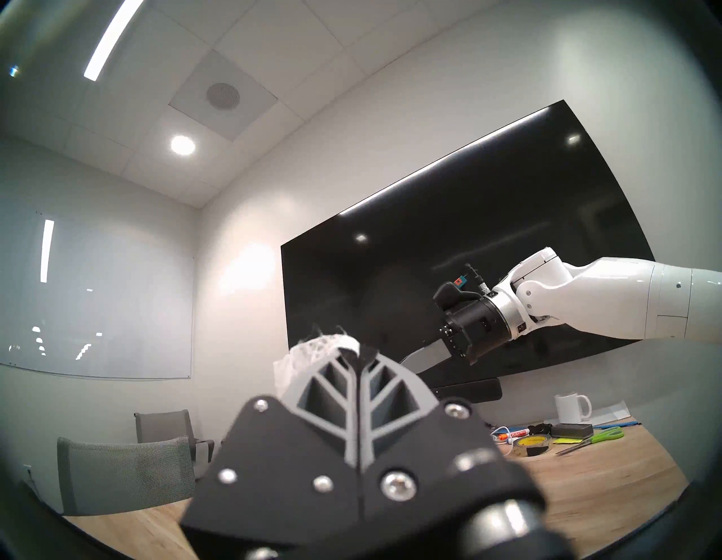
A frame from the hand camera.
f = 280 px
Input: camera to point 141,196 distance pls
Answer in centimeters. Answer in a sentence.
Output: Point 141,196 appears at a camera distance of 240.8 cm.
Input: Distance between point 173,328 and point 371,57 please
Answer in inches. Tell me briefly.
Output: Straight-line distance, point 173,328 to point 371,57: 107.8 in.
